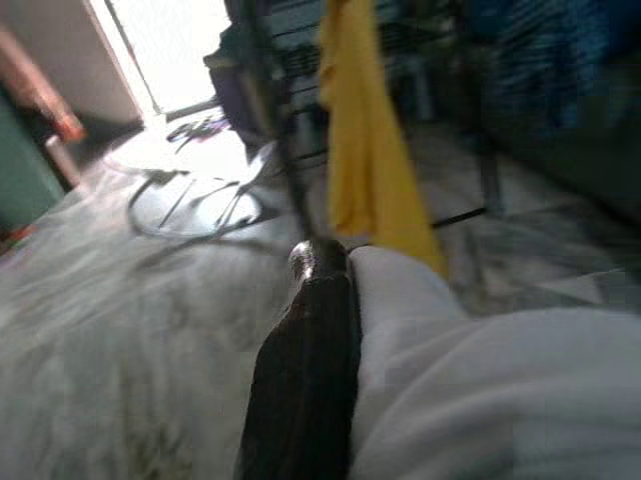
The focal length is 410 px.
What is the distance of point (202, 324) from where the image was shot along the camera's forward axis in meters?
1.121

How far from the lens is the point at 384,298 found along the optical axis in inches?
3.02

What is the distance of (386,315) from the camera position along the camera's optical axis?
0.072 metres

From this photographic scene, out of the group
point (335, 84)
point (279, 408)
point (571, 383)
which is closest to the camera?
point (571, 383)

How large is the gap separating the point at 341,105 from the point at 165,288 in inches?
36.43

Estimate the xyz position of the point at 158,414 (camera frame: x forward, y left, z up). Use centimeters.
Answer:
(93.4, 37.9, -40.4)

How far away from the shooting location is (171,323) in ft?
3.781

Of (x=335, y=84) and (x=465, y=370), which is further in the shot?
(x=335, y=84)

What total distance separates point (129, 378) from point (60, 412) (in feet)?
0.564

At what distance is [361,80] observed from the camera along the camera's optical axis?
22.84 inches

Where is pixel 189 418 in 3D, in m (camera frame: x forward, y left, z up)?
(0.909, 0.299, -0.402)

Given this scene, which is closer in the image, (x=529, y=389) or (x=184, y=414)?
(x=529, y=389)

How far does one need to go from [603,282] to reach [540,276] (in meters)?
0.131

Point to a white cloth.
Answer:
(481,380)

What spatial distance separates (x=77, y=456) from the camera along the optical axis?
897mm

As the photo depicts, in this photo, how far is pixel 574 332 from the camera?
0.061 meters

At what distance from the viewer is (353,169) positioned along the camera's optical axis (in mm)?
633

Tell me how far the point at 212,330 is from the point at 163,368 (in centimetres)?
15.1
